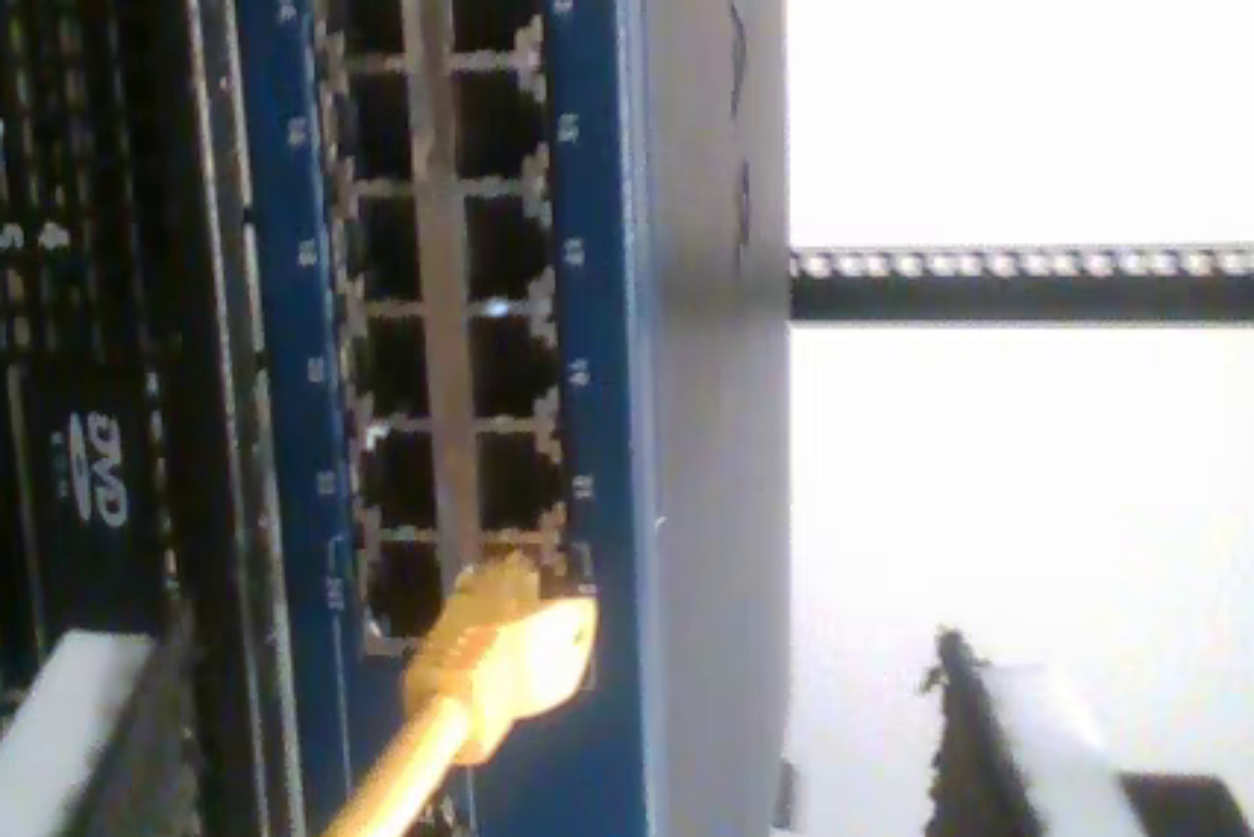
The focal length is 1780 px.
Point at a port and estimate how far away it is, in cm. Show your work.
Pixel: (518, 477)
Edges: (521, 433), (521, 530)
Apparent size = 530 - 433 = 97 px
True size ≈ 1.2 cm
Depth = focal length * true size / apparent size = 1780 * 1.2 / 97 = 22.0 cm
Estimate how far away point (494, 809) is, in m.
0.220
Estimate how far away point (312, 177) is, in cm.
20.3
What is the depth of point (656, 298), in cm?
21.4
